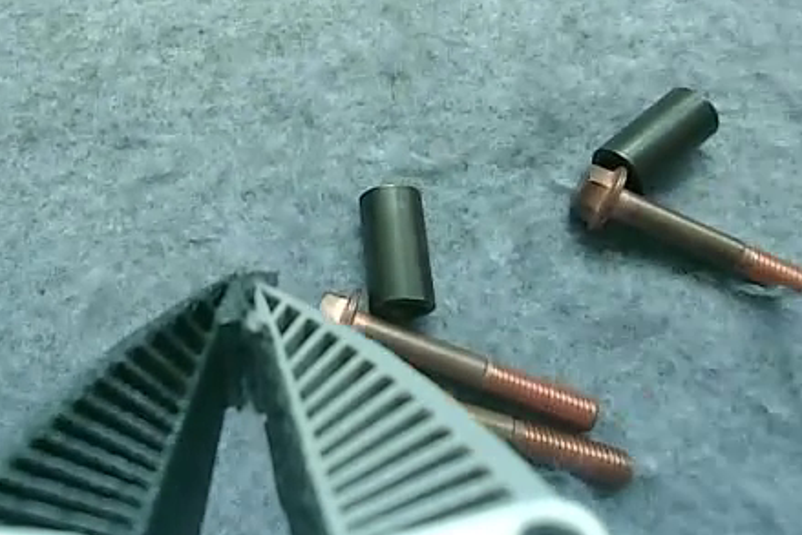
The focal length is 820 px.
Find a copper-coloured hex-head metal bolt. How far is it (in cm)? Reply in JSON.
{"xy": [570, 409], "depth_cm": 20.9}
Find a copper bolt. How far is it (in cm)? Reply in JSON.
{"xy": [598, 464], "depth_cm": 20.3}
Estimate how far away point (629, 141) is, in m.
0.237
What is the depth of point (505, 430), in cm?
20.6
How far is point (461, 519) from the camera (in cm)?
7.8
